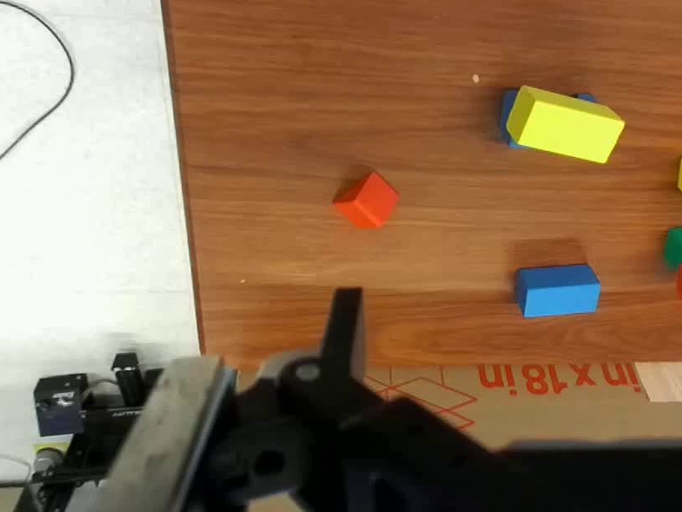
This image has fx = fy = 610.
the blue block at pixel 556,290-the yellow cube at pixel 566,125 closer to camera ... the yellow cube
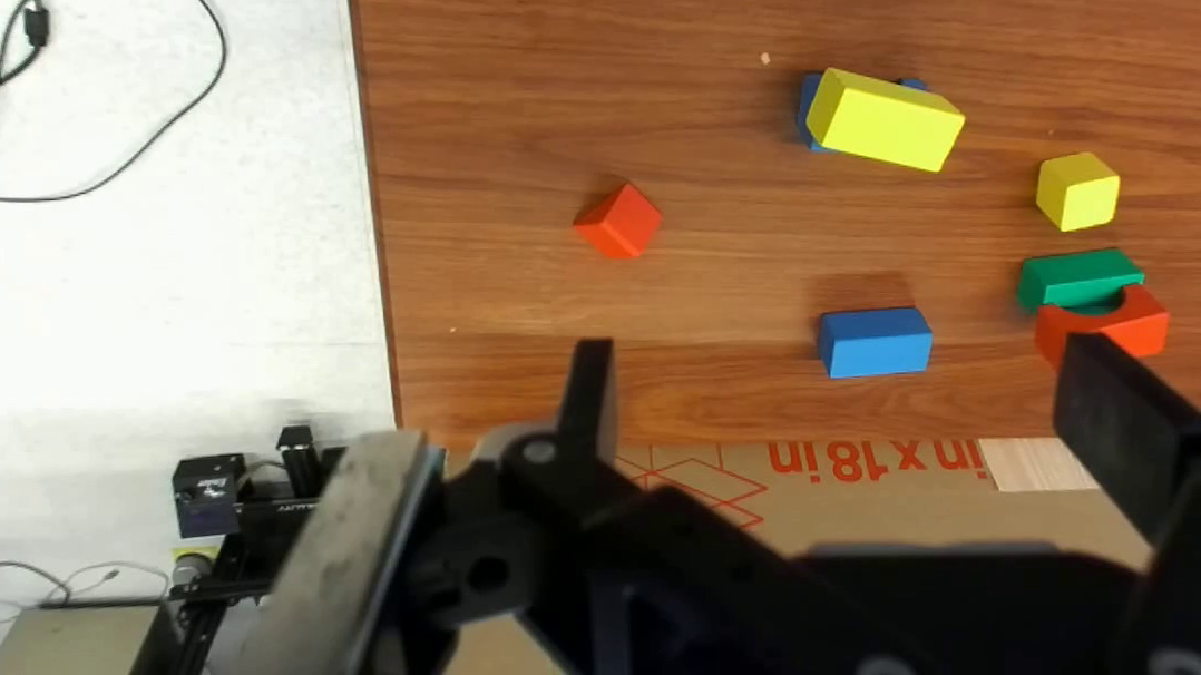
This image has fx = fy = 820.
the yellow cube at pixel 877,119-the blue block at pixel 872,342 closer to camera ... the yellow cube
